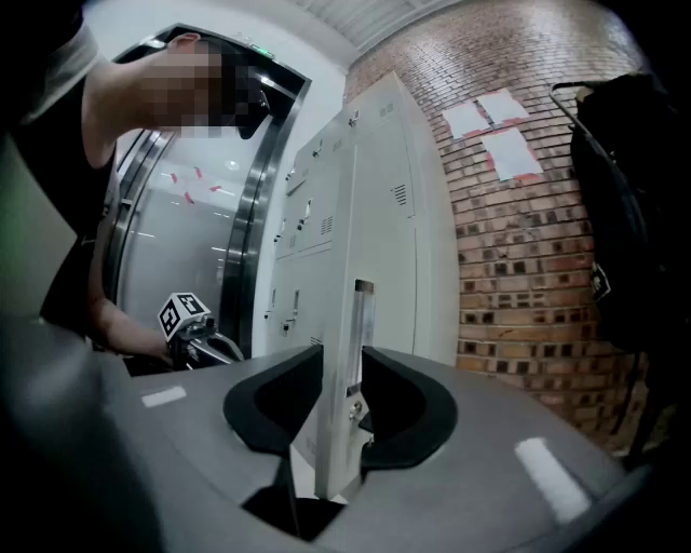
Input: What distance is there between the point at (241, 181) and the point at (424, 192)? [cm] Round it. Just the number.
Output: 131
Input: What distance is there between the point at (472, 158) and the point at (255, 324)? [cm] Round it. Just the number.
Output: 145
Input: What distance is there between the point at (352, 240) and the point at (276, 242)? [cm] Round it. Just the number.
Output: 73
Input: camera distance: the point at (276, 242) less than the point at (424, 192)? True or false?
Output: False.
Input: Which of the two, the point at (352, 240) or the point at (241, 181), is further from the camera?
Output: point at (241, 181)
